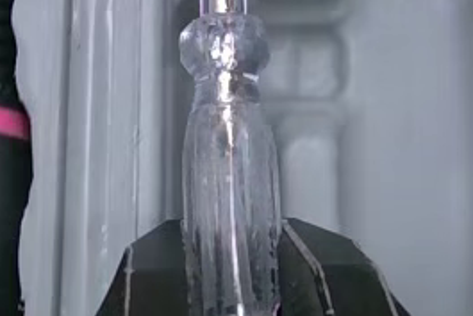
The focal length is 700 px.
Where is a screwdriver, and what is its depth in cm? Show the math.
Position in the image: (224, 124)
Endpoints: (184, 166), (277, 161)
Size in pixels = sqrt((277 - 184)^2 + (166 - 161)^2) = 93 px
Physical size ≈ 1.3 cm
Depth = focal length * physical size / size in pixels = 700 * 1.3 / 93 = 9.8 cm
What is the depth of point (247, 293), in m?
0.091
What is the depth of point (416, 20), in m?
0.122
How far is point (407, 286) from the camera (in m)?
0.118
